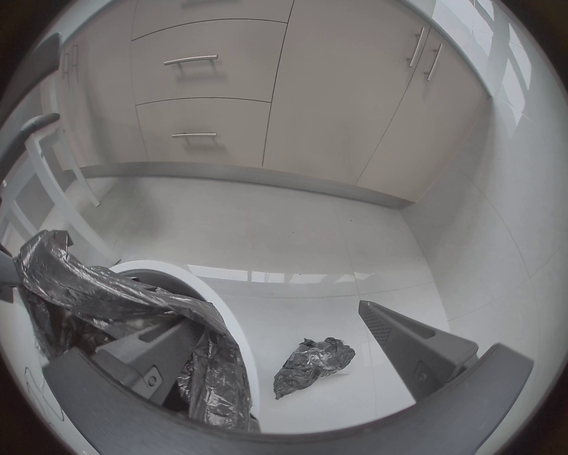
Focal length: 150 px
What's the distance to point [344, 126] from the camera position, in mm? 400 millimeters.
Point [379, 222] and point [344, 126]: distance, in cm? Estimated: 46.0 centimeters.
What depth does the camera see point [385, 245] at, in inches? Its depth is about 22.3 inches.
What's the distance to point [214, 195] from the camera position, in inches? 21.6 inches, roughly.
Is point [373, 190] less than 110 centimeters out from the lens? yes
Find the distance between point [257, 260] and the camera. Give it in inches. Around 16.8 inches.
